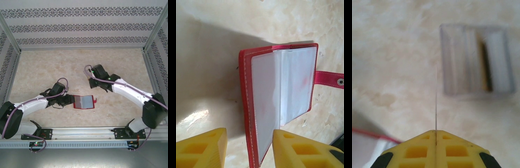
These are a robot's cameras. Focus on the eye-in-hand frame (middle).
(1) Is the pointing axis of your fingers within 0.78 inches of the card holder at 279,101?
Solution: No.
(2) Please estimate how far the card holder at 279,101 lies ahead of the gripper tips along its pointing axis. (Unit: inches) Use a full sentence.
Solution: Depth-wise, along the approach, the card holder at 279,101 lies in front of the fingers by 2.2 inches.
